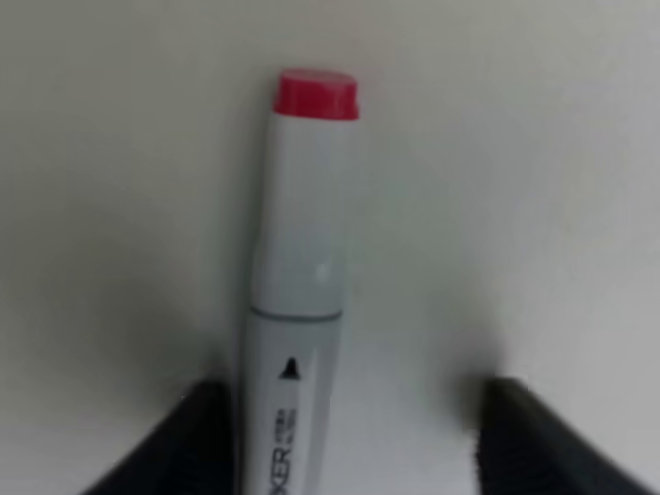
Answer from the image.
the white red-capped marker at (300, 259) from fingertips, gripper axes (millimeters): left by 9, up by 38, back by 15
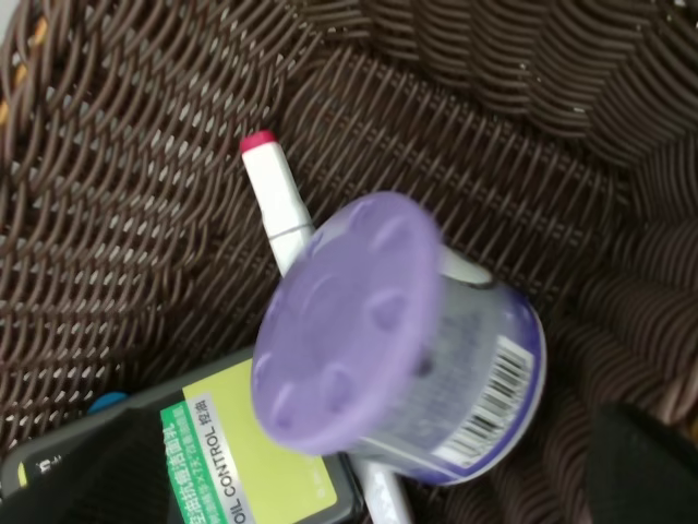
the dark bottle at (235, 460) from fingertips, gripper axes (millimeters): left by 37, down by 47, forward by 49
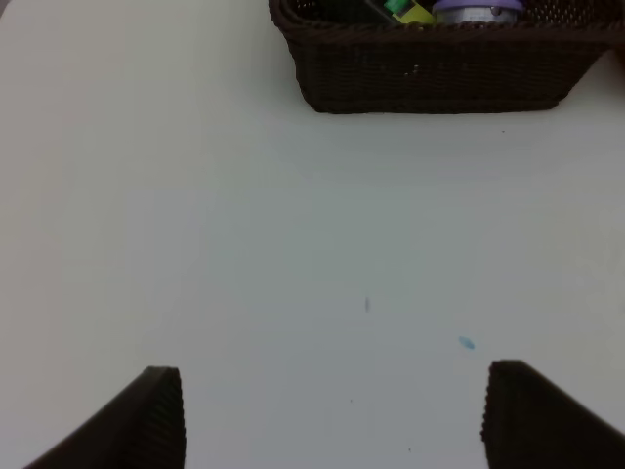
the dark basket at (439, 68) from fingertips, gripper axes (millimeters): right by 101, up by 11, forward by 406
